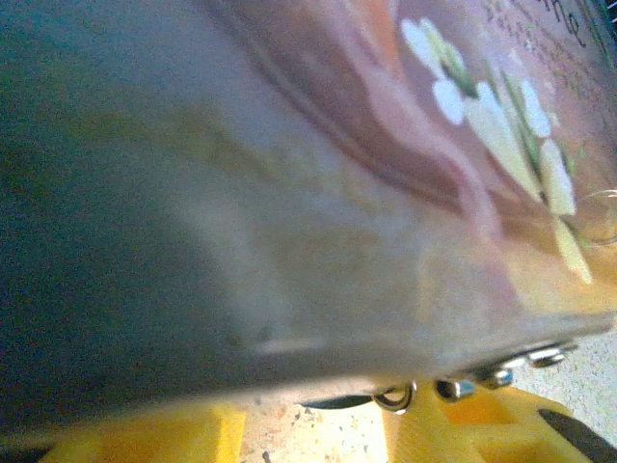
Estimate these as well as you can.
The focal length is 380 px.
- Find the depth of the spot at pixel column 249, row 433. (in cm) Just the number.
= 10.0
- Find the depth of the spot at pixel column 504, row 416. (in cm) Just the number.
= 6.2
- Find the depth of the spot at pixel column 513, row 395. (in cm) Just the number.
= 6.7
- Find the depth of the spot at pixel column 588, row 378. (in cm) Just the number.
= 24.2
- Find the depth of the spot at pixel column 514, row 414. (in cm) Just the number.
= 6.1
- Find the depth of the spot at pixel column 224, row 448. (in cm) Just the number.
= 7.1
